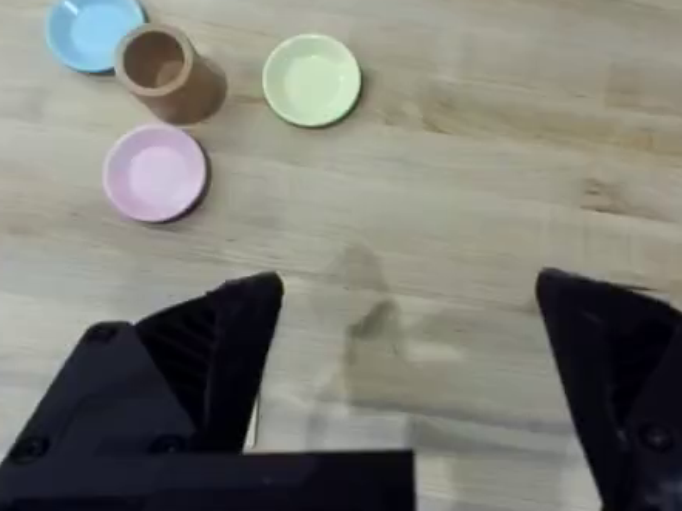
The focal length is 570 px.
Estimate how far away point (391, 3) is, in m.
0.48
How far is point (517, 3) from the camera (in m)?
0.49
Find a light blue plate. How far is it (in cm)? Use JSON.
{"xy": [94, 14], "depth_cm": 47.1}
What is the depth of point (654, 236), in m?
0.46
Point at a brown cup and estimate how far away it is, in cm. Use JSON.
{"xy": [153, 71], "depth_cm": 44.5}
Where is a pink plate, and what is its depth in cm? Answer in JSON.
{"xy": [156, 161], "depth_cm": 45.2}
